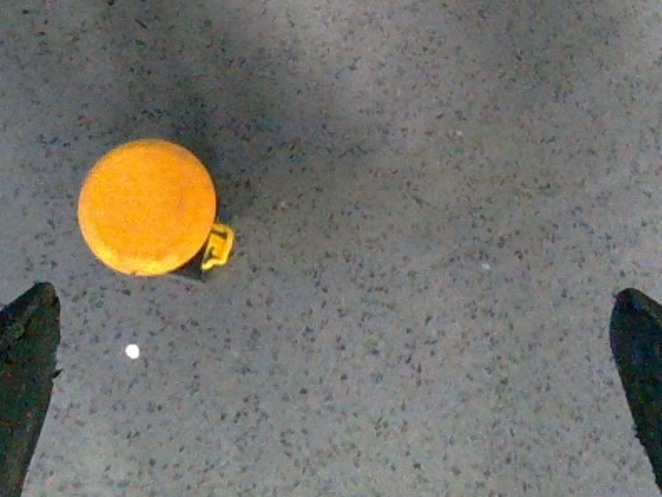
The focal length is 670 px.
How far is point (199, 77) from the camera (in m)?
0.274
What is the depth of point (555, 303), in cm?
25.8
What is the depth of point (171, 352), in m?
0.245
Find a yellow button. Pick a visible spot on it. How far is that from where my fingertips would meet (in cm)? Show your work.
Where the fingertips would meet: at (333, 306), depth: about 10.0 cm
Yellow button: at (149, 199), depth: about 18.4 cm
Ahead = object depth - fingertip depth = 18.4 - 10.0 = 8.4 cm
Right of the fingertips: about -4.4 cm
Down from the fingertips: about -1.1 cm
Total distance = sqrt(ahead^2 + right^2 + down^2) = sqrt(8.4^2 + (-4.4)^2 + (-1.1)^2) = 9.5 cm
